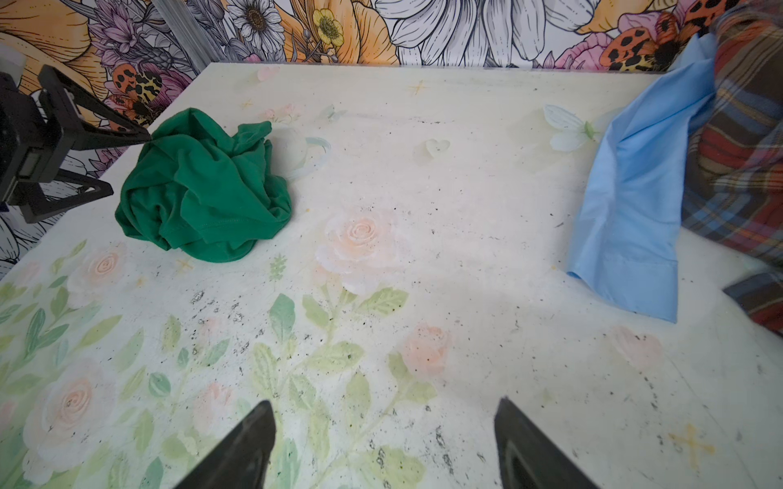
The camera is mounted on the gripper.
- measured fingertip distance to the cloth located at (205, 201): 31.7 centimeters
